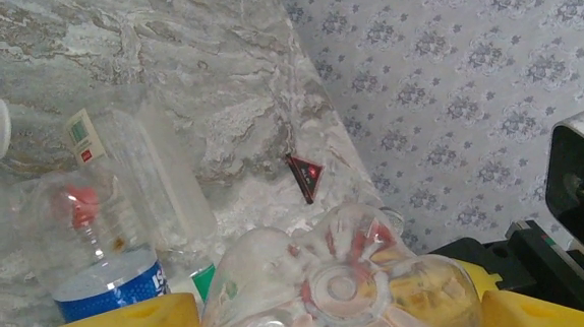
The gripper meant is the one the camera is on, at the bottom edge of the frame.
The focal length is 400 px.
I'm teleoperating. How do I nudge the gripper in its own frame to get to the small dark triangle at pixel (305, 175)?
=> Left: 37mm, down: 159mm and forward: 384mm
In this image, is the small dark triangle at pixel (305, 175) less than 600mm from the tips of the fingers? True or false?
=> True
